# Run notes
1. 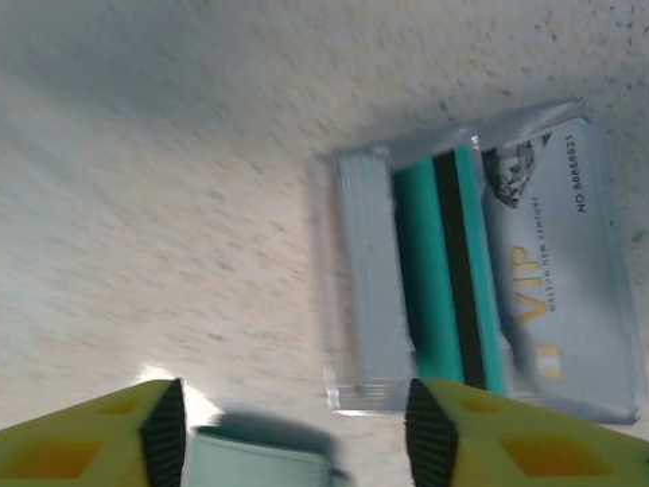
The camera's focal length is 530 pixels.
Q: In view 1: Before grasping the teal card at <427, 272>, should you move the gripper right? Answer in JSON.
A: {"result": true}
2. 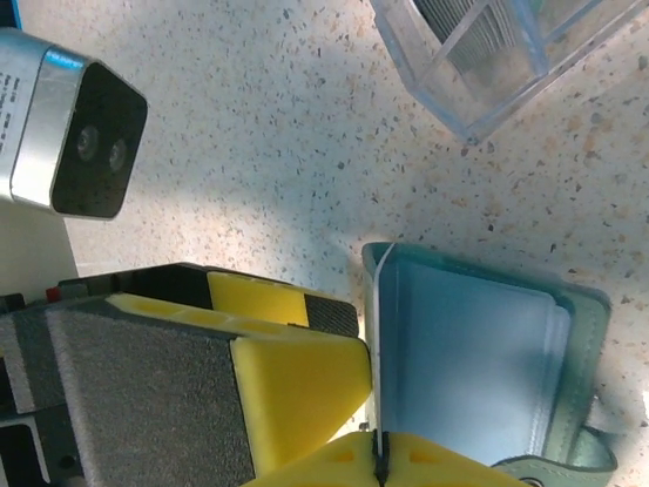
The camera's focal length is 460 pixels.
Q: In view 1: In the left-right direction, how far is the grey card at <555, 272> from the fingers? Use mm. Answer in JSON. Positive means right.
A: {"right_mm": 84}
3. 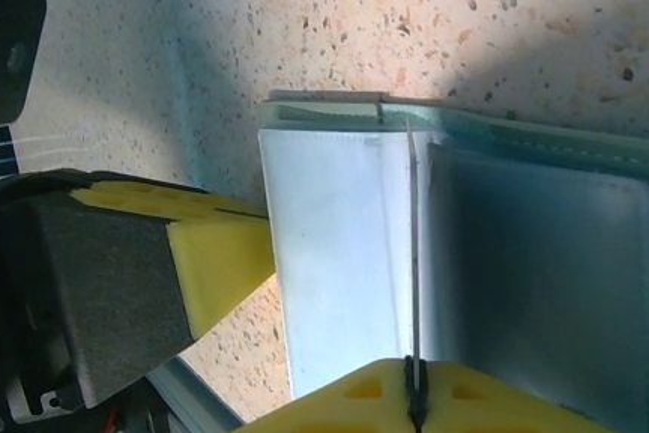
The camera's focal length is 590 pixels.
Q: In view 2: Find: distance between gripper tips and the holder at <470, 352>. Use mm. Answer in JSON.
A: {"result_mm": 73}
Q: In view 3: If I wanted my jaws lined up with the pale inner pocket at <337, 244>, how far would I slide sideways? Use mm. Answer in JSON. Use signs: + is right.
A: {"right_mm": -21}
